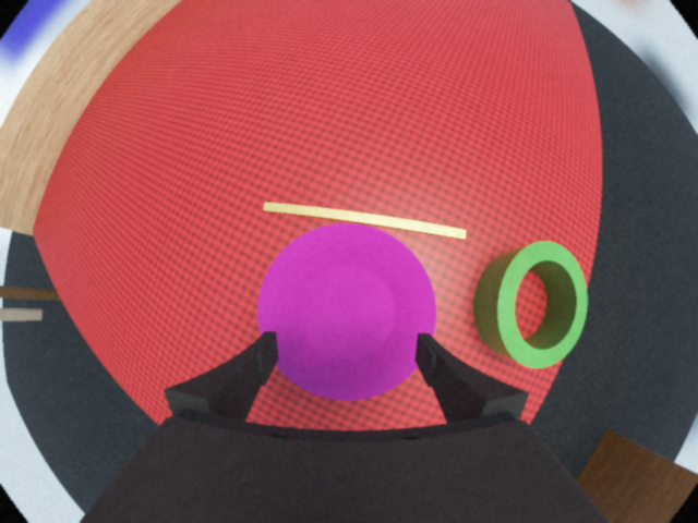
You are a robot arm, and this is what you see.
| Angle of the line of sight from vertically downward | 7° |
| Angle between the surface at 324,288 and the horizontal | 0° |
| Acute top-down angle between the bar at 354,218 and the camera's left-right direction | 9° |
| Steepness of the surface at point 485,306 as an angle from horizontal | 90° |
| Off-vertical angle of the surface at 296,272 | 63° |
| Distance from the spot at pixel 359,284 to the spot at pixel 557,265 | 18 cm |
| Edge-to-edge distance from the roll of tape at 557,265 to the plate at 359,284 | 4 cm |
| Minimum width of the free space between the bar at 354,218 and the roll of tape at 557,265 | 3 cm |
